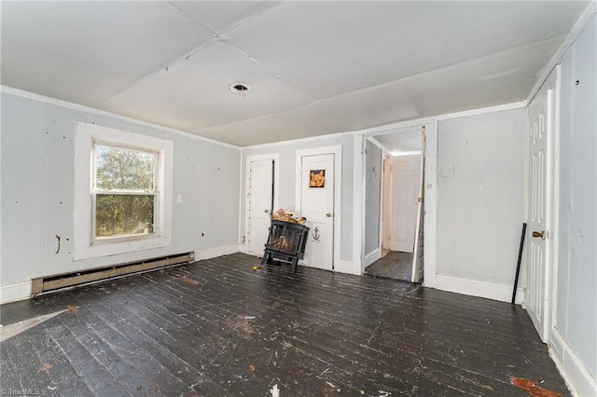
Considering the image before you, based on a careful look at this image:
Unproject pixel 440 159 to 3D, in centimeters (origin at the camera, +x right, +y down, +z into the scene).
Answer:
(200, -54, 336)

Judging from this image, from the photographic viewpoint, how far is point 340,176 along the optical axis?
4.23 meters

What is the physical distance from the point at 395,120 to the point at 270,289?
301cm

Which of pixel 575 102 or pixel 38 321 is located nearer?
pixel 575 102

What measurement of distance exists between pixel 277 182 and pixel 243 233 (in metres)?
1.47

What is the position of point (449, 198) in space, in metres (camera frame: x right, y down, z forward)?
(2.07, 0.01, 3.30)

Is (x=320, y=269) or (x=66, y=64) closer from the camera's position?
(x=66, y=64)

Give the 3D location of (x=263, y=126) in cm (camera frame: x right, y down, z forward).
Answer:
(-56, -116, 385)

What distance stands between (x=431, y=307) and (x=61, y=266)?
4.57 meters

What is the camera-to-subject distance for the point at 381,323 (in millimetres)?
2354

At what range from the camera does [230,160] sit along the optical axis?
5.25m

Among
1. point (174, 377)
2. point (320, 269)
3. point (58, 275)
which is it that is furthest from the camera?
point (320, 269)

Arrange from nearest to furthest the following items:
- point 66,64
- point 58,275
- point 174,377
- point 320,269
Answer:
1. point 174,377
2. point 66,64
3. point 58,275
4. point 320,269

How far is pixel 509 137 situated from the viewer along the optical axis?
291cm

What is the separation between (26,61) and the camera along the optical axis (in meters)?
2.12

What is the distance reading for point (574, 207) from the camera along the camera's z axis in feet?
5.29

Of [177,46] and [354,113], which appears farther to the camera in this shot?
[354,113]

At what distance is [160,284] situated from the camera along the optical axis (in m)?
3.31

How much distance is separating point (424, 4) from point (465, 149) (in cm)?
237

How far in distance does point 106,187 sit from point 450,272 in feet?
16.4

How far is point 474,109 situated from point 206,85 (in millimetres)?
3278

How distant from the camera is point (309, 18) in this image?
5.00 ft

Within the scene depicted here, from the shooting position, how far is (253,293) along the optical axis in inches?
121
